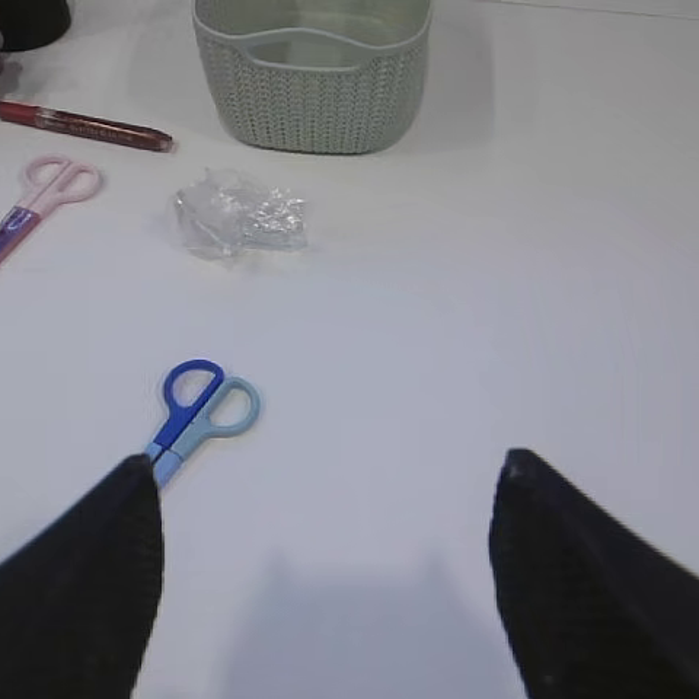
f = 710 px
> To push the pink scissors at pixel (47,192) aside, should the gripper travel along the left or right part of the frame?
left
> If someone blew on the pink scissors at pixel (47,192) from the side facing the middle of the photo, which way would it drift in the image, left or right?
left
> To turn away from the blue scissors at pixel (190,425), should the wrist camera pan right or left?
right
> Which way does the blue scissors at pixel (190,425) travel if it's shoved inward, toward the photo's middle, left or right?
right
